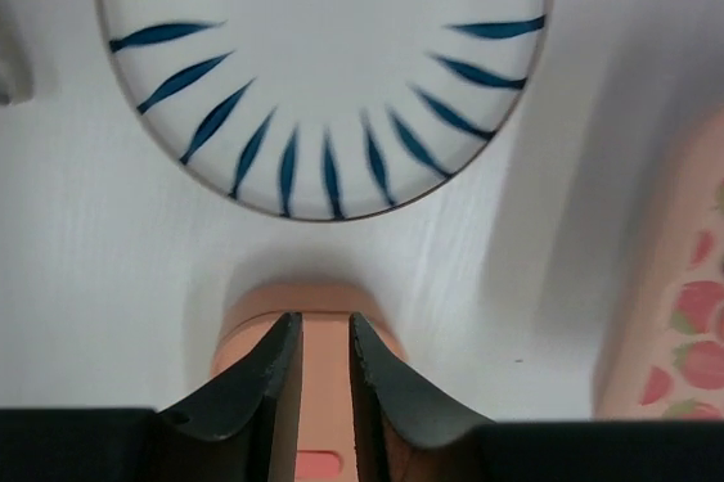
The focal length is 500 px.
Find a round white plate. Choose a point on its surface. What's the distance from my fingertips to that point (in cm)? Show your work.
Where the fingertips would meet: pixel (322, 325), depth ≈ 14.9 cm
Round white plate: pixel (322, 85), depth ≈ 24.6 cm
Forward = object depth − fingertip depth = 24.6 − 14.9 = 9.7 cm
Right of the fingertips ≈ 0.1 cm
Down from the fingertips ≈ -10.5 cm
Distance = √(forward² + right² + down²) = √(9.7² + 0.1² + (-10.5)²) = 14.3 cm
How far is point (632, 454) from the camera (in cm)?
3.2
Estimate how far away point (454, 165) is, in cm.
26.0
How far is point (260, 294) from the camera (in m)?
0.28
